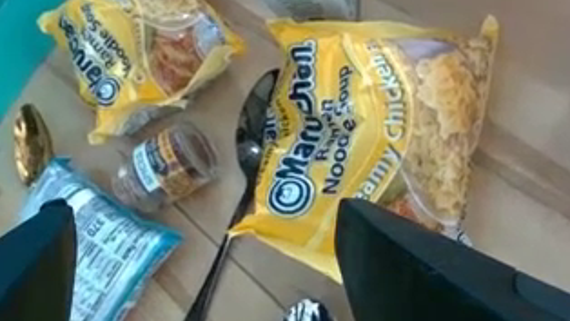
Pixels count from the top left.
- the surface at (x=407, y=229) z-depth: 9.7 cm
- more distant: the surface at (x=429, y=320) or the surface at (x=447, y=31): The surface at (x=447, y=31)
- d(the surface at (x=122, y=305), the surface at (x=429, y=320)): 29.4 cm
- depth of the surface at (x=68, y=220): 9.3 cm
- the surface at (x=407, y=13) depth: 35.6 cm
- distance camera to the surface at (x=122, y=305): 34.6 cm
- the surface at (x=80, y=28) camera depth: 38.6 cm
